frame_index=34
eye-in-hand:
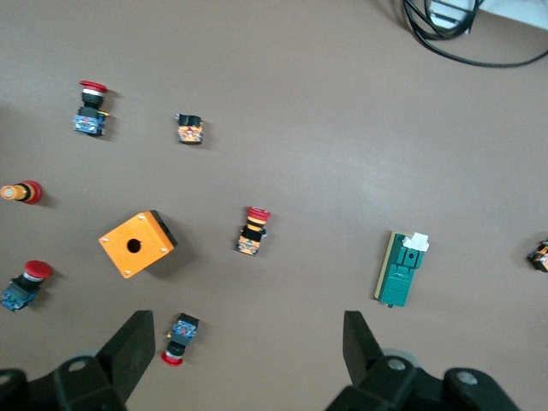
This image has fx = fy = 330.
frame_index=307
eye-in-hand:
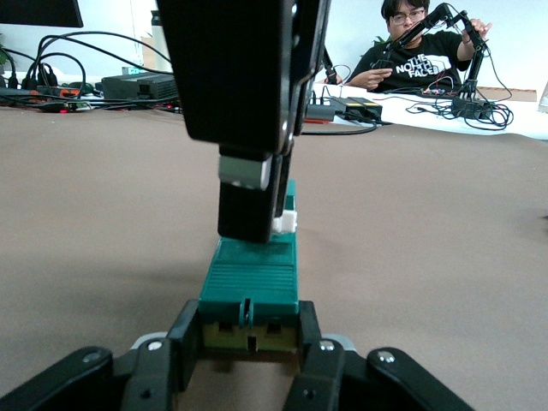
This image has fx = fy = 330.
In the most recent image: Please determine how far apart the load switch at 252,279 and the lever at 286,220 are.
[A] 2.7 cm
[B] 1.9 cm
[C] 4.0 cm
[C]
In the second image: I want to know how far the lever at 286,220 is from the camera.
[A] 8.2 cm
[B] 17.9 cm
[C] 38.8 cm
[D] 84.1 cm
[B]
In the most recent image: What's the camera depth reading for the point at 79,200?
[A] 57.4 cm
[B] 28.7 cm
[B]
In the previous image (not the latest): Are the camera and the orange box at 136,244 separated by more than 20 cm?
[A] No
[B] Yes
[B]
